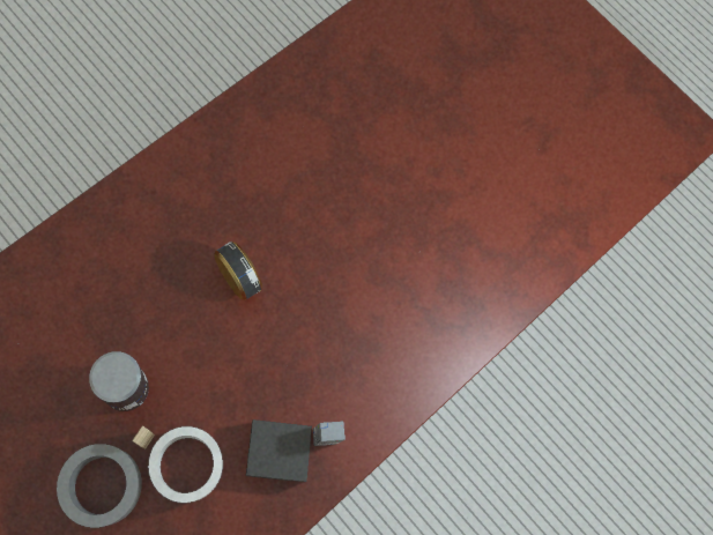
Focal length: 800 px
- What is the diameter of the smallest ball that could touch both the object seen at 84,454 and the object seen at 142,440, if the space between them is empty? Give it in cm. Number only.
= 2
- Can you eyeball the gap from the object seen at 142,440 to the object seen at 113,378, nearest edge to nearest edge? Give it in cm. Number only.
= 4
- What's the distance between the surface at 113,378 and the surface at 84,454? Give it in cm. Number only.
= 13
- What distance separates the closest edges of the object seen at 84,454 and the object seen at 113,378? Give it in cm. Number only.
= 5
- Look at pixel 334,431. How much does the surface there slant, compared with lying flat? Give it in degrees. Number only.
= 0
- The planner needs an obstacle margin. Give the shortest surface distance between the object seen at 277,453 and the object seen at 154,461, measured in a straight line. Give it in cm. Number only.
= 3
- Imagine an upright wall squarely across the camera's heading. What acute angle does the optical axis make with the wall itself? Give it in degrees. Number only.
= 18
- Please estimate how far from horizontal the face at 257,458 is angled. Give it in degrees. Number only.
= 0
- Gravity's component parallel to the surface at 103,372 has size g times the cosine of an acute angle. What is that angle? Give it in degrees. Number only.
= 90
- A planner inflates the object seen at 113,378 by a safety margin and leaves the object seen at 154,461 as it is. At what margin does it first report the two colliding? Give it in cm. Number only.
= 6
